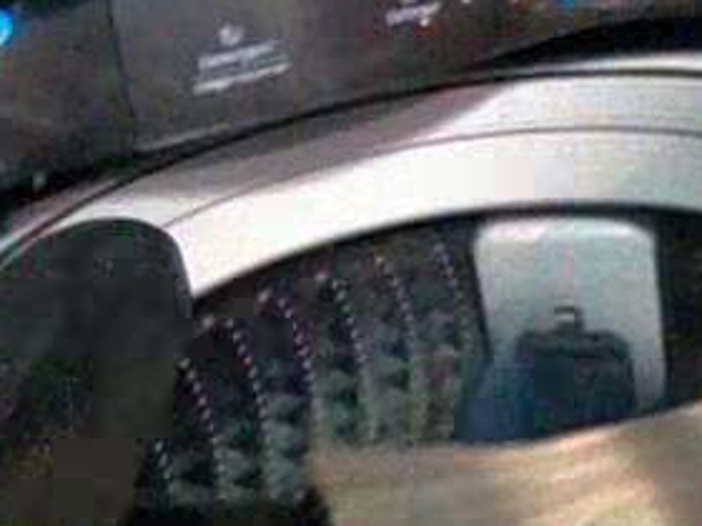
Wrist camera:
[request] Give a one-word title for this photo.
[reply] Laundry
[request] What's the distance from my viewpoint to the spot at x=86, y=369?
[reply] 0.080m
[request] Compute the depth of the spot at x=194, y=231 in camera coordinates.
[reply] 0.548m
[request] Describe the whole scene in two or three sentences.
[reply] A blurry close-up shows what looks like a washing machine, with a pale curved rim around a dark drum lined with rows of small dots. A dark panel with small lights and faint white markings runs along the top. A dark rounded shape is at the left, and a tan surface covers the bottom right.
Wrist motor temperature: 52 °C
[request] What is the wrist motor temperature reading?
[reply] 52 °C
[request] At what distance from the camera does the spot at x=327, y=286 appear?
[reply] 0.617m
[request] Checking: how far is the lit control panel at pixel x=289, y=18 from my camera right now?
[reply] 0.471m
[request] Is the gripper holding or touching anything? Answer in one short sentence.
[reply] It isn't clear from this blurry view whether the gripper is holding or touching anything.
